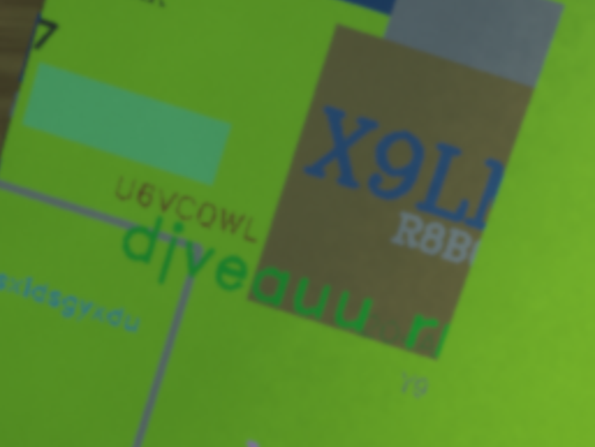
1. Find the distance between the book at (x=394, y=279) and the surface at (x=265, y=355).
2.6cm or so.
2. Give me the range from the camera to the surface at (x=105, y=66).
Close to 12.8cm.
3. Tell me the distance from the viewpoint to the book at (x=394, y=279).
I'd estimate 13.3cm.
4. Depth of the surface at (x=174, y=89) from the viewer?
12.9cm, roughly.
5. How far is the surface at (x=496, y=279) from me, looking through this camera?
Approximately 13.5cm.
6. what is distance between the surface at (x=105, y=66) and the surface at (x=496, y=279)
approx 7.5cm
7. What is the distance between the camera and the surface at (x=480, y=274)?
The depth is 13.5cm.
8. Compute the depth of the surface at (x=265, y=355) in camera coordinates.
Approximately 13.2cm.
